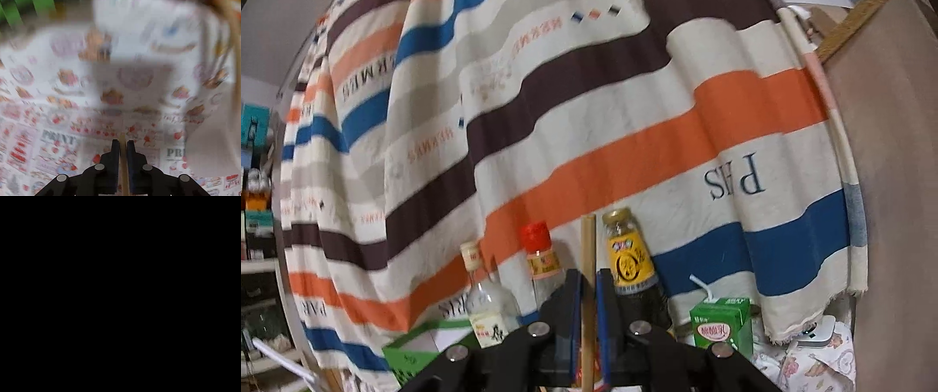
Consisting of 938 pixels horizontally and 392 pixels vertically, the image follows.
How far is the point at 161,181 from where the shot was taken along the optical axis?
0.058 meters

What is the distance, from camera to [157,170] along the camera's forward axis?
7.0 centimetres

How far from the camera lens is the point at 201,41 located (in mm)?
80

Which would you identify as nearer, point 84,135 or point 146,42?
point 146,42

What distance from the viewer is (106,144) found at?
145 millimetres

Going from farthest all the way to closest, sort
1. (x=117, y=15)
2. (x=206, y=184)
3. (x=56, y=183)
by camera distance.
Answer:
1. (x=206, y=184)
2. (x=117, y=15)
3. (x=56, y=183)

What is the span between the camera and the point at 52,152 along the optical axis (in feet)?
0.436

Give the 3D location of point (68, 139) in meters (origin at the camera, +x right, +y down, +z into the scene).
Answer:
(-0.070, 0.054, 0.146)

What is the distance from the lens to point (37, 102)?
0.574 ft

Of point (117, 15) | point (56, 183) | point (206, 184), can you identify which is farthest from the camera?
point (206, 184)

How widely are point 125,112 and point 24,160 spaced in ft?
0.564

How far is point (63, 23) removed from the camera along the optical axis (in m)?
0.077

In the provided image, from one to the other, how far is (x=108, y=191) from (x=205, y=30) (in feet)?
0.454

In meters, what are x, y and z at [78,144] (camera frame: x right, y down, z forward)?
(-0.054, 0.059, 0.143)

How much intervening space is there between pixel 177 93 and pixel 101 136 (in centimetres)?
11.2

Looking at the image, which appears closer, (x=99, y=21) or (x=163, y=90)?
(x=99, y=21)

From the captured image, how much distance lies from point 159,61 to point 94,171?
107 millimetres

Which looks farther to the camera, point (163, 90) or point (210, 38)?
point (163, 90)

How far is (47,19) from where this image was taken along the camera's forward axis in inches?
2.76

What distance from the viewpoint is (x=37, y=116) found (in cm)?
16.3

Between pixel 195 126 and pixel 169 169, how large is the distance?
8.2cm

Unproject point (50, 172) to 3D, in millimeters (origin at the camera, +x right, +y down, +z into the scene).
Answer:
(-91, 92, 117)

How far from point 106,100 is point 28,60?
0.113 meters
